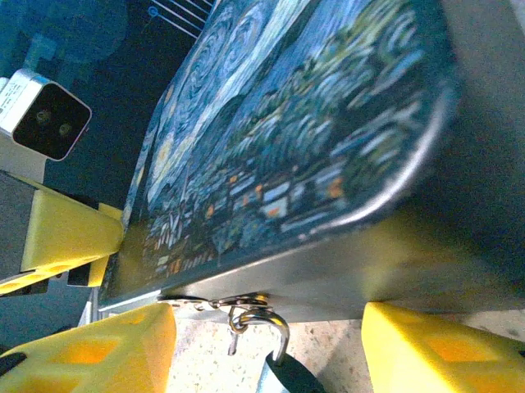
the tiny grey-blue silver-shackled padlock separation from fingertips (meters):
0.032
